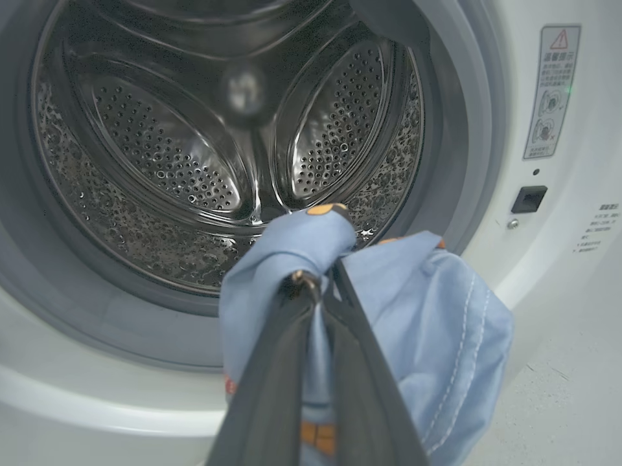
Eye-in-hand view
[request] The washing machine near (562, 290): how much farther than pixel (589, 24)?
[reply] 123 millimeters
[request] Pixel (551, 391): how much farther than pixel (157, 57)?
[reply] 160 millimeters
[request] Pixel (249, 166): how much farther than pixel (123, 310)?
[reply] 285 millimeters
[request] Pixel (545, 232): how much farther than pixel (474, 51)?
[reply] 89 millimeters
